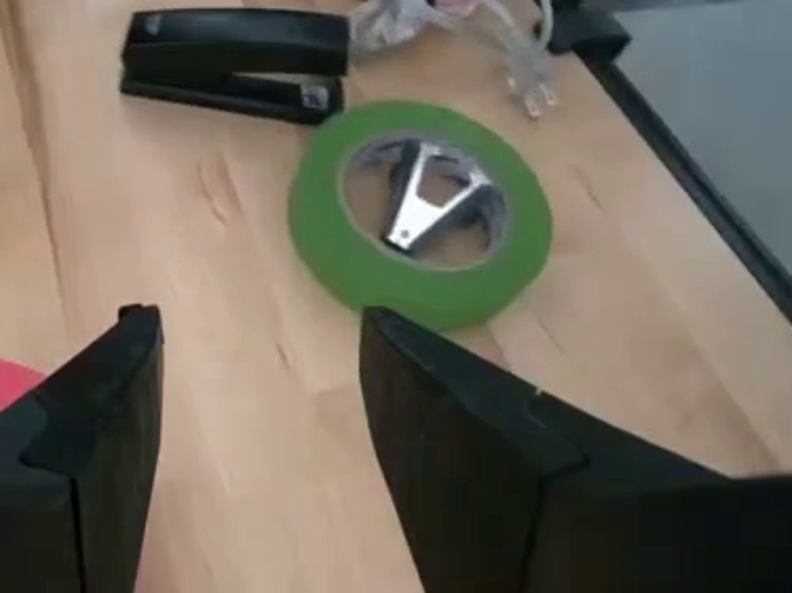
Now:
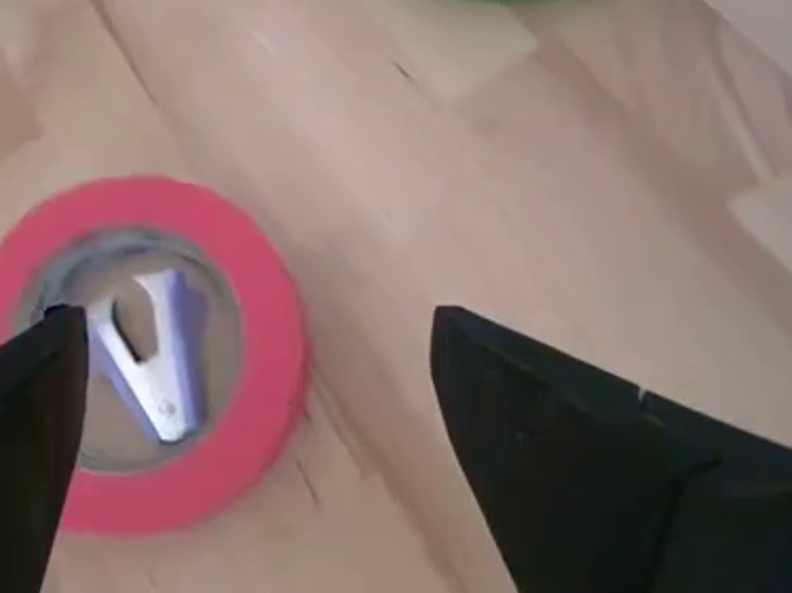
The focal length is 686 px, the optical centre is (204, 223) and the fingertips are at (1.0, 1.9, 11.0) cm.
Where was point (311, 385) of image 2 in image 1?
out of view
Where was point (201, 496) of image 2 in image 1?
out of view
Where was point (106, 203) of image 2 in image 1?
out of view
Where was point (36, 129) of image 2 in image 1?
out of view
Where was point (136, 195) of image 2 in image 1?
[13, 380]
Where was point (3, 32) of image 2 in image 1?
out of view
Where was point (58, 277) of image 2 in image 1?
out of view
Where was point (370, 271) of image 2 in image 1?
[194, 519]
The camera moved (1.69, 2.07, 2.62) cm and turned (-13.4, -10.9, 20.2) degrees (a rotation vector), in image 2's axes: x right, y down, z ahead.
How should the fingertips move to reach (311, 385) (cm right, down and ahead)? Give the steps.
In image 1: out of view, so can't triangulate
Depth by eye ≈ 23.0 cm
Right of the camera = (x − centre x) × depth ÷ focal length = (311 − 204) × 23.0 ÷ 686 = 3.6 cm
Down from the camera = (y − centre y) × depth ÷ focal length = (385 − 223) × 23.0 ÷ 686 = 5.4 cm
Offset = (right, down, depth) − fingertips = (3.6, 5.4, 23.0) − (1.0, 1.9, 11.0) = (2.6, 3.5, 12.0) cm
Between the fingers? no
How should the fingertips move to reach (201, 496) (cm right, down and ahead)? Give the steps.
In image 1: out of view, so can't triangulate
Depth by eye ≈ 20.2 cm
Right of the camera = (x − centre x) × depth ÷ focal length = (201 − 204) × 20.2 ÷ 686 = -0.1 cm
Down from the camera = (y − centre y) × depth ÷ focal length = (496 − 223) × 20.2 ÷ 686 = 8.0 cm
Offset = (right, down, depth) − fingertips = (-0.1, 8.0, 20.2) − (1.0, 1.9, 11.0) = (-1.1, 6.1, 9.2) cm
Between the fingers? no
